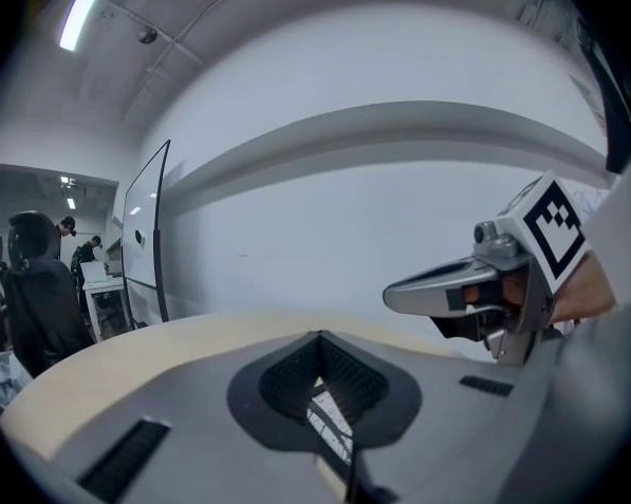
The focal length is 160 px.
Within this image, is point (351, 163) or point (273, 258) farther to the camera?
point (273, 258)

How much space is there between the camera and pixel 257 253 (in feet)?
2.413

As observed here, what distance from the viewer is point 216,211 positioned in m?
0.828

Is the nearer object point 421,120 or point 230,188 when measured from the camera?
point 421,120

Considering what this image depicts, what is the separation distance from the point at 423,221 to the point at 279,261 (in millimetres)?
595

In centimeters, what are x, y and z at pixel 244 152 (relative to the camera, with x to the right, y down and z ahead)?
(-32.4, -45.8, 63.2)

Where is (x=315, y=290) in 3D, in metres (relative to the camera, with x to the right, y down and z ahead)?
(0.000, 0.157, 0.643)

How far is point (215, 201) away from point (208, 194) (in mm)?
88

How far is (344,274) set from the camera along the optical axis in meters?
0.601

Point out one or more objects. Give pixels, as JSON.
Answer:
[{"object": "glass partition", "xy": [147, 240]}]

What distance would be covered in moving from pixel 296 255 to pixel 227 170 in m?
0.617

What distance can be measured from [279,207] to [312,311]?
18.45 inches

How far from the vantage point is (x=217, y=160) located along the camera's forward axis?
647 mm

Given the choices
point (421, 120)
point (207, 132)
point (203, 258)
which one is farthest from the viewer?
point (203, 258)

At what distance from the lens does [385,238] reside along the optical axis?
0.546 m

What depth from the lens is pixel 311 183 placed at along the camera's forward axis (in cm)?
63.1

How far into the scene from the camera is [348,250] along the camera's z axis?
0.592m

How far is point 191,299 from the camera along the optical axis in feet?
3.168
